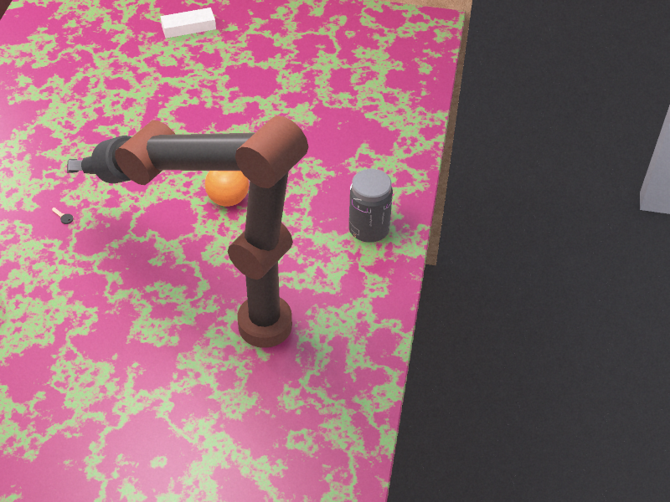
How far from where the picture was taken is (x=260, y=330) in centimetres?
166.2

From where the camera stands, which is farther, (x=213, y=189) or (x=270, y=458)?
(x=213, y=189)

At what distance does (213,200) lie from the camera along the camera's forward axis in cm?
184.6

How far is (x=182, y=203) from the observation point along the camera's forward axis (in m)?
1.87

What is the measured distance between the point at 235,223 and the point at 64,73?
0.52 meters

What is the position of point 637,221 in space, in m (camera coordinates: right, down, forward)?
(0.838, -0.082, 2.982)

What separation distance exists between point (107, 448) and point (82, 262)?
0.36 metres

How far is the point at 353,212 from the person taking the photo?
70.13 inches

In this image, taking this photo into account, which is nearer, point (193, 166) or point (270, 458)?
point (193, 166)

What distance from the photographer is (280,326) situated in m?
1.67

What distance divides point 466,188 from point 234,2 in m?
1.06

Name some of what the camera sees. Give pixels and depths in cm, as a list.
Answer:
- block (188, 23): 215.1 cm

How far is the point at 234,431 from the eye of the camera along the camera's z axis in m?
1.59

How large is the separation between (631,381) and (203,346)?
1352 millimetres

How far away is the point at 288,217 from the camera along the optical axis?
1.86 m

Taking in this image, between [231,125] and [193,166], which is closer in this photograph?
[193,166]

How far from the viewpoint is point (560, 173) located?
10.154 ft

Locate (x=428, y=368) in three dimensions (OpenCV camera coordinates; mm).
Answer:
(231, 291, 2661)
